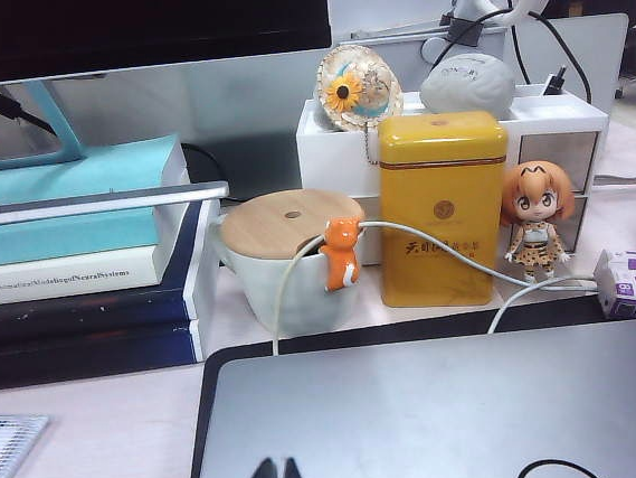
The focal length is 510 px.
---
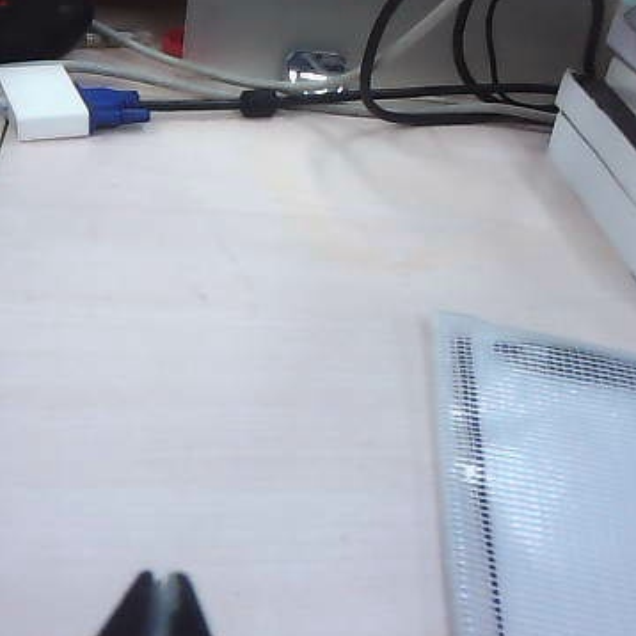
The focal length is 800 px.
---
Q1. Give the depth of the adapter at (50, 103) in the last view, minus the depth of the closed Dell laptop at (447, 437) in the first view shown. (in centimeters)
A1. 18.2

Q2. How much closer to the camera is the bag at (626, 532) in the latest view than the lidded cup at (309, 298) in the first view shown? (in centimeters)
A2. 7.2

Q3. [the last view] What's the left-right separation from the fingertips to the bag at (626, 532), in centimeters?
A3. right 13.6

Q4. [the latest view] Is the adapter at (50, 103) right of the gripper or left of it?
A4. left

